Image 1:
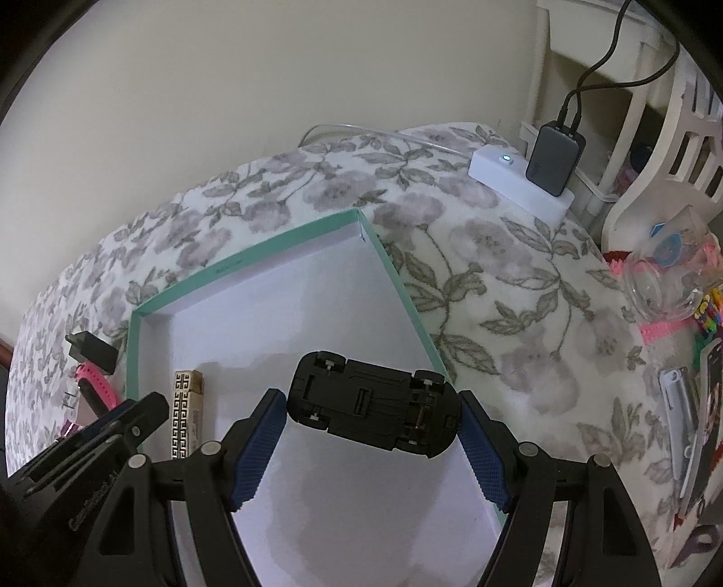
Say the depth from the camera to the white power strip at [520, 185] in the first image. Roughly 22.8 cm
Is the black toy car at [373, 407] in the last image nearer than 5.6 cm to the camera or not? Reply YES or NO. NO
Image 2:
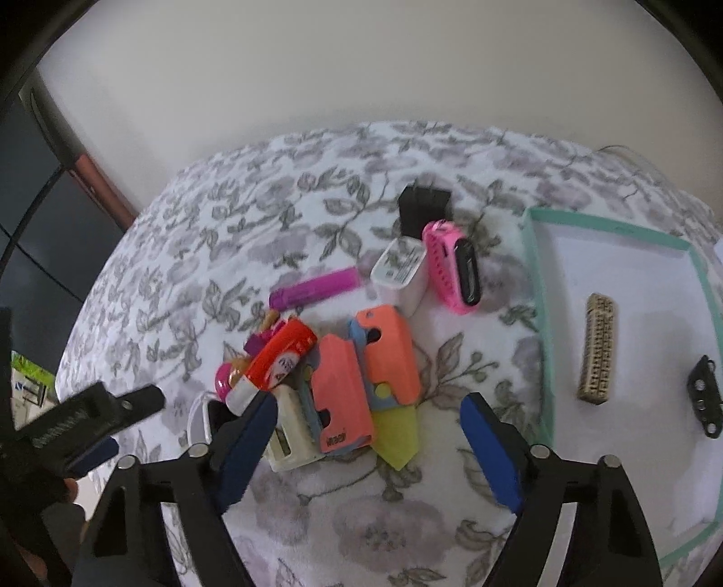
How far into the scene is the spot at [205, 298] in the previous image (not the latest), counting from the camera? Roughly 22.3 cm
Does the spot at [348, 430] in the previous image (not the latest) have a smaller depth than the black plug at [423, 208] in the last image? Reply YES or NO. YES
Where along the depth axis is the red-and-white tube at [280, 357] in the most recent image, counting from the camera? Roughly 16.8 cm
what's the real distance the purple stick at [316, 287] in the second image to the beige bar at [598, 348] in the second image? Roughly 22.4 cm
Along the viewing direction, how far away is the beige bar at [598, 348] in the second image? Roughly 14.1 cm
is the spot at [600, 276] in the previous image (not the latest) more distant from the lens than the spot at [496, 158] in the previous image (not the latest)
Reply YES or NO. NO
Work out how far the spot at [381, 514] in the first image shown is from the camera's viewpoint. Roughly 13.8 cm
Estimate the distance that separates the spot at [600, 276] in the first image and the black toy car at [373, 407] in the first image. Roughly 25.5 cm
